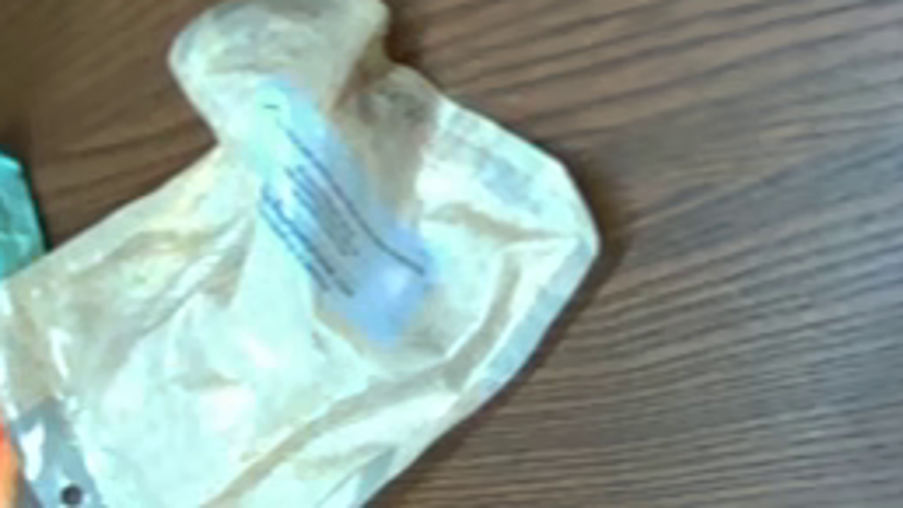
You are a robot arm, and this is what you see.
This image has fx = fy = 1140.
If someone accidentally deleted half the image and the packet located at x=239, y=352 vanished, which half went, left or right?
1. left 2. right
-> 1
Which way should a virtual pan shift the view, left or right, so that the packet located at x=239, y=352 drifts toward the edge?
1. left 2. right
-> 2
